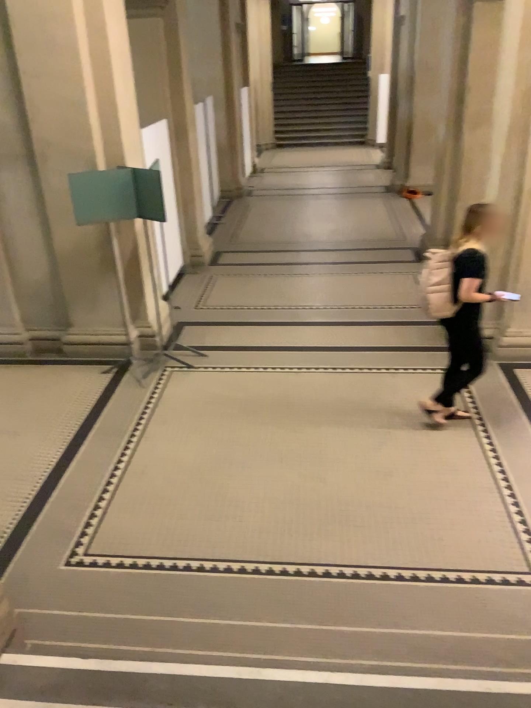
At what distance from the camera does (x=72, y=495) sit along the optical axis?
392 cm

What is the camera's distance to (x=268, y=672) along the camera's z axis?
260cm

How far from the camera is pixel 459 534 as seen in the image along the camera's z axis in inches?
137

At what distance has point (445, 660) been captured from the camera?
2758 millimetres

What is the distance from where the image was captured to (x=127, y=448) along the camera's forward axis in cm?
438

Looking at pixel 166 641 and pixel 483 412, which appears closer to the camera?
pixel 166 641

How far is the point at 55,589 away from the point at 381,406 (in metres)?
2.73

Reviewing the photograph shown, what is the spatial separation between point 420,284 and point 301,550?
1967 mm

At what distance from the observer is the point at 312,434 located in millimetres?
4477

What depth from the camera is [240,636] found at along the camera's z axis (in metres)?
2.92

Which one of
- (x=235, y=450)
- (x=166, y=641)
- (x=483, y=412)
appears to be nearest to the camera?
(x=166, y=641)

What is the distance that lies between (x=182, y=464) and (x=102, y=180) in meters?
2.39

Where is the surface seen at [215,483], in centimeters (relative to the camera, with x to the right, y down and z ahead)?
(-33, 93, 400)

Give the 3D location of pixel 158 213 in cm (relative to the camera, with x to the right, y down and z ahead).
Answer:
(-88, -110, 488)

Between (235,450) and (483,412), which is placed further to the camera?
(483,412)

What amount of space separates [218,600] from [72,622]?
75 cm

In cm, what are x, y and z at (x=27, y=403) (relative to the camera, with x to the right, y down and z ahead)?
(-198, 48, 494)

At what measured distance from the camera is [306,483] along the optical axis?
3.95 meters

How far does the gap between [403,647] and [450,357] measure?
2128 mm

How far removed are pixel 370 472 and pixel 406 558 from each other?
785 mm

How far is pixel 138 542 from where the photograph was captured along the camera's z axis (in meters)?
3.52

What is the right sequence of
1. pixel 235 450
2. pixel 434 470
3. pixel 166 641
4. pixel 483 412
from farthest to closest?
pixel 483 412, pixel 235 450, pixel 434 470, pixel 166 641
